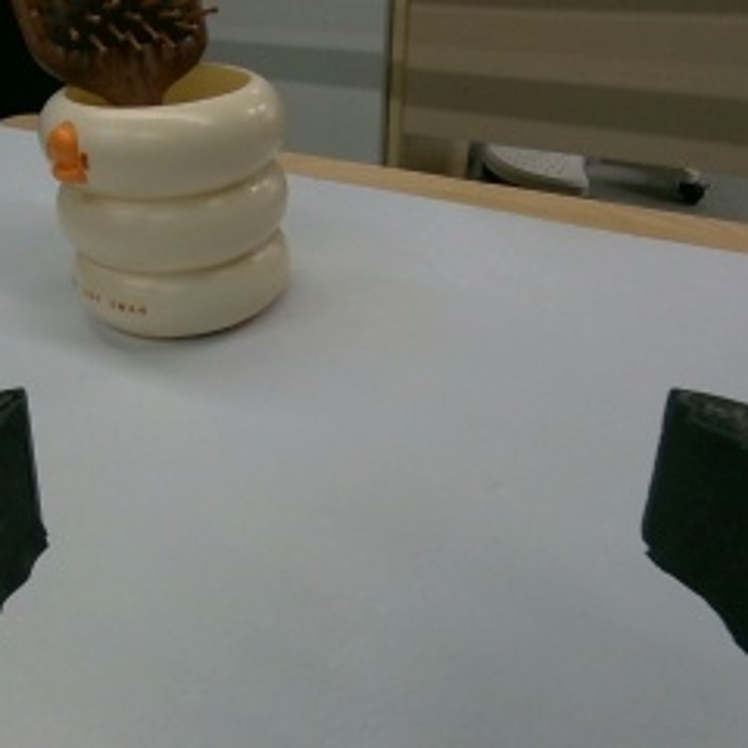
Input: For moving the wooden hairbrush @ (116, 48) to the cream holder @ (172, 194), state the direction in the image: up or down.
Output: down
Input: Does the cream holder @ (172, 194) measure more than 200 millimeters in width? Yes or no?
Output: no
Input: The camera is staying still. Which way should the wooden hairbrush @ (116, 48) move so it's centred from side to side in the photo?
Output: right
